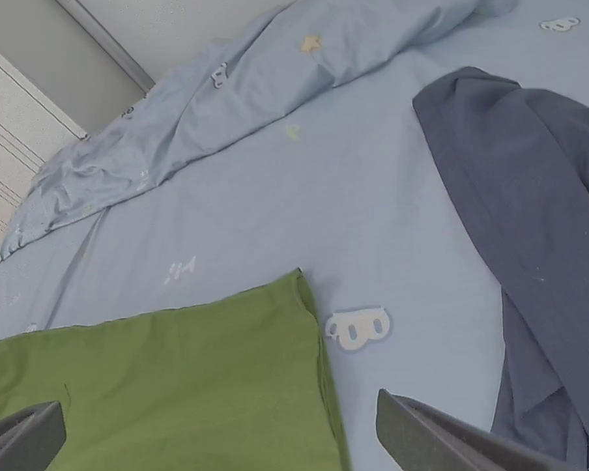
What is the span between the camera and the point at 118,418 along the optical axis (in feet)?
0.852

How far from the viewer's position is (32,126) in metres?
1.081

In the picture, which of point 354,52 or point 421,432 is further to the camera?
point 354,52

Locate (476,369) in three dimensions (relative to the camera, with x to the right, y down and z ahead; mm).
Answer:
(117, 81, 198)

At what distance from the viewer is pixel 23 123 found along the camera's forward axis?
3.490 ft

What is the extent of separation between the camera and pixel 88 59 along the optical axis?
1.220 m

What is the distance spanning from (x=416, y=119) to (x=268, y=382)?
293 mm

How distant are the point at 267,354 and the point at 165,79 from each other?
70.4 centimetres

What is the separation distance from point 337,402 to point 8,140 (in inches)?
65.32

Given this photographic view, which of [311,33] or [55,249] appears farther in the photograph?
[55,249]

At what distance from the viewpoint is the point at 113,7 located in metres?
1.181

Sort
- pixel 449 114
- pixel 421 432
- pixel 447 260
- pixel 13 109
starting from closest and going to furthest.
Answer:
pixel 421 432 < pixel 447 260 < pixel 449 114 < pixel 13 109

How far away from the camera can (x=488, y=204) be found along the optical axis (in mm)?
243

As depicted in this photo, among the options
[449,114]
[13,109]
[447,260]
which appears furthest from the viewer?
[13,109]

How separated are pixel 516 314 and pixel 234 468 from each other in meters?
0.209

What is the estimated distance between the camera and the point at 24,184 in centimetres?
133.8

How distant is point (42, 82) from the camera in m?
0.977

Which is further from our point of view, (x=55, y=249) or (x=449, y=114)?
(x=55, y=249)

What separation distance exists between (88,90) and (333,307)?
1444mm

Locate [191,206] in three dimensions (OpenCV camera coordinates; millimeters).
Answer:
(-145, -41, 461)

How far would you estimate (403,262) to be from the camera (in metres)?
0.266

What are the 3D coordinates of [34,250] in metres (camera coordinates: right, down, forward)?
(-0.706, 0.041, 0.749)

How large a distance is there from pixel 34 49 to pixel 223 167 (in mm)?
1184
